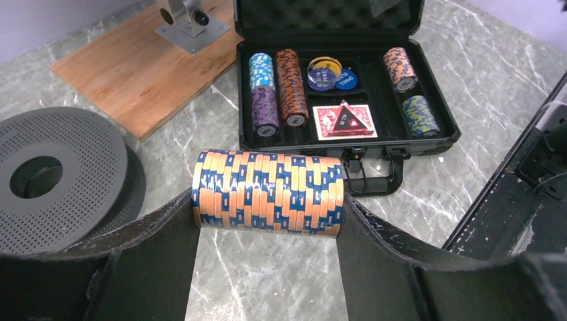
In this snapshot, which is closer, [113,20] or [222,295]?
[222,295]

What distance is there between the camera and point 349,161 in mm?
412

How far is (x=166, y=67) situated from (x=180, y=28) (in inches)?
3.57

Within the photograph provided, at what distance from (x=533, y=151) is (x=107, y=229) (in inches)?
25.19

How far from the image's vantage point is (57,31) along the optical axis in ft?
1.698

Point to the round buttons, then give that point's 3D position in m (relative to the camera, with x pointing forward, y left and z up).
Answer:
(325, 70), at (0.489, -0.073, 0.156)

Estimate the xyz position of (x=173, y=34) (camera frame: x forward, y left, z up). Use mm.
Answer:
(523, 199, 233)

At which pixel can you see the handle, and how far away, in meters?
(380,186), 0.403 meters

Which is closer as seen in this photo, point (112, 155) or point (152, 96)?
point (112, 155)

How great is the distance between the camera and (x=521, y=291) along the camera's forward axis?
3.7 cm

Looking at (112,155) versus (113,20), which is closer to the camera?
(112,155)

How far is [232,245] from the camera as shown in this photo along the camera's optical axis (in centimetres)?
37.1

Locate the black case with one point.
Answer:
[281, 148]

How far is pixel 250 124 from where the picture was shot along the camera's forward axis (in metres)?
0.418

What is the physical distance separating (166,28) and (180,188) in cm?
31.9

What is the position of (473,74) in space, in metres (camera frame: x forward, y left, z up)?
(0.550, -0.367, 0.169)

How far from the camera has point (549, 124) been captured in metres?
0.499

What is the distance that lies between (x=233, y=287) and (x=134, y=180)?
19.6 centimetres

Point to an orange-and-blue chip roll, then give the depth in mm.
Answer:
(267, 192), 125 mm

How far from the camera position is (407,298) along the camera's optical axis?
0.061 meters

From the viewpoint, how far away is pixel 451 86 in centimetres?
53.1
